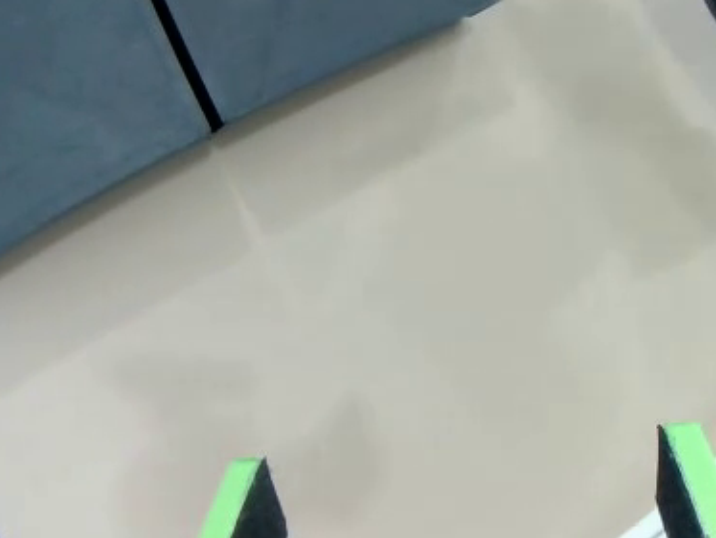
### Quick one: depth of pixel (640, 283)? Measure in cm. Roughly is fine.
51 cm

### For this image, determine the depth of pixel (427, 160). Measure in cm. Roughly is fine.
50 cm

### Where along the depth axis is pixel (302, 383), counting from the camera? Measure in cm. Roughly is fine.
46 cm

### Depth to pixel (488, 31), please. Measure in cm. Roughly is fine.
52 cm

